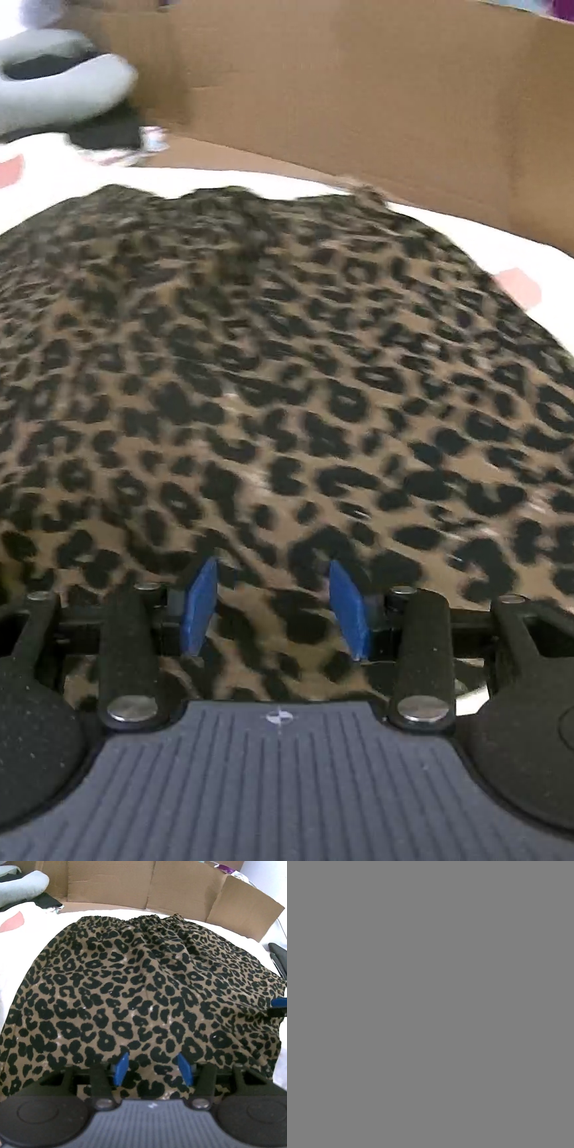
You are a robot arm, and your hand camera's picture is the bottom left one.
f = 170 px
Q1. Checking: how far is the leopard-print skirt @ [143, 984] from my camera right now in centimeters? Answer in a sentence.
A1. The camera is separated from the leopard-print skirt @ [143, 984] by 22.8cm.

Q2. how far is the leopard-print skirt @ [143, 984] from the white bed sheet @ [234, 938] in real life
[centimeters] Answer in a sentence.
A2. The estimated distance from the leopard-print skirt @ [143, 984] to the white bed sheet @ [234, 938] is 35.5cm.

Q3. From this vantage point, how far off is the cardboard wall @ [176, 887] in centimeters? Answer in a sentence.
A3. The camera sees the cardboard wall @ [176, 887] at a depth of 39.3cm.

Q4. Depth estimate for point [32, 929], please. [centimeters] Answer in a sentence.
A4. Point [32, 929] has a depth from the camera of 27.5cm.

Q5. Distance to point [225, 940] exceeds distance to point [161, 1006] by how much in centimeters? Answer in a sentence.
A5. The camera's distance to point [225, 940] is greater than its distance to point [161, 1006] by 16.2cm.

Q6. Point [55, 947] or point [197, 907]: which one is farther away from the camera? Answer in a sentence.
A6. As for point [55, 947] and point [197, 907], the farther away is point [197, 907].

